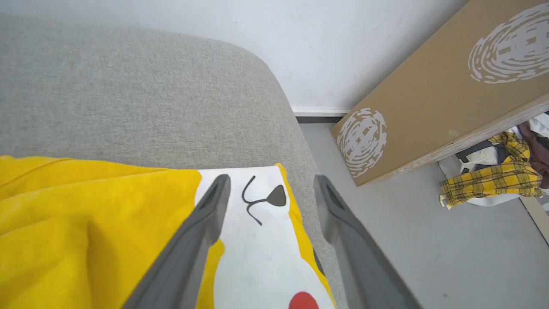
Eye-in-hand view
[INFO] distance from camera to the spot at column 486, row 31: 416 mm
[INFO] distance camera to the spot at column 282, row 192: 179 mm
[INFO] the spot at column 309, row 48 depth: 490 mm
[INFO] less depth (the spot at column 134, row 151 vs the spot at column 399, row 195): the spot at column 134, row 151
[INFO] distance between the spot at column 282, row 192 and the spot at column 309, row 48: 425 mm
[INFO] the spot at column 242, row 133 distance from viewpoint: 217 mm
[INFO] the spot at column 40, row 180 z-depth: 110 mm
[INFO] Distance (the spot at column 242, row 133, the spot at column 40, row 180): 148 mm
